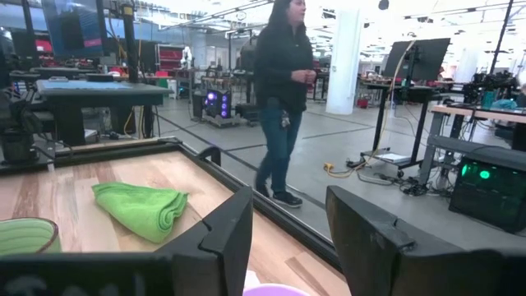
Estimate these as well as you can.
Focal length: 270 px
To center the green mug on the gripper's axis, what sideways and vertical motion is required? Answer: 9.1 inches left and 4.2 inches down.
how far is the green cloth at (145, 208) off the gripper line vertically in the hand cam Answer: 7.1 inches down.
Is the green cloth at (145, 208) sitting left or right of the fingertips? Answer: Left.
